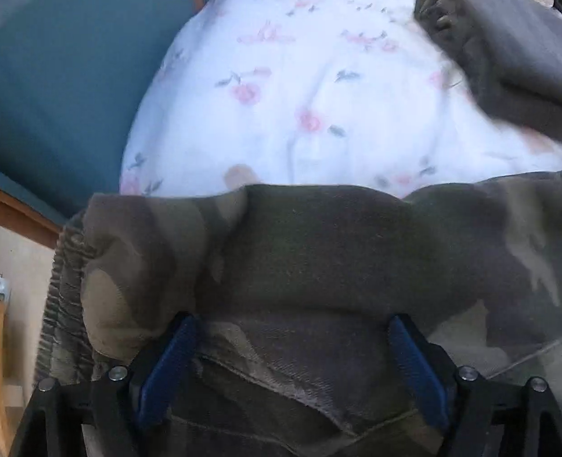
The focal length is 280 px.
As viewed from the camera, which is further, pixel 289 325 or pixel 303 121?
pixel 303 121

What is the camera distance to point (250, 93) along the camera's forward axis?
15.8 cm

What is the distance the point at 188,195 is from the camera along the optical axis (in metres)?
0.137

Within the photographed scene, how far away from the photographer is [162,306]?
0.095 meters

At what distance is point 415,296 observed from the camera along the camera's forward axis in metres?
0.099

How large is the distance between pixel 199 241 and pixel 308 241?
0.137 feet

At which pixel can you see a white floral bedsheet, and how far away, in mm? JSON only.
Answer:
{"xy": [302, 87], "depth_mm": 161}

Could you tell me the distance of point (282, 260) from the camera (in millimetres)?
104

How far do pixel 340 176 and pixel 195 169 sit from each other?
75 mm

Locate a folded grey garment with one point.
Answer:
[528, 57]

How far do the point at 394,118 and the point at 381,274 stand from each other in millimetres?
99

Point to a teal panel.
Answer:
[19,65]

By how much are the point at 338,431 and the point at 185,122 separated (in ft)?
0.569

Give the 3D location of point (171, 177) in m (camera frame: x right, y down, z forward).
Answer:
(-0.058, -0.028, 0.139)

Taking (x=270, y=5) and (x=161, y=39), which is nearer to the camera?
(x=161, y=39)

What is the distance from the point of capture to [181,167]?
0.140 meters

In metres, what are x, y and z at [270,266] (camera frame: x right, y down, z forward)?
(-0.004, 0.014, 0.104)

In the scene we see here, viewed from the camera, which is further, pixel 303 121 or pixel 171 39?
pixel 171 39

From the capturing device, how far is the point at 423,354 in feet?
0.241

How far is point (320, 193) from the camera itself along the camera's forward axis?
0.363ft
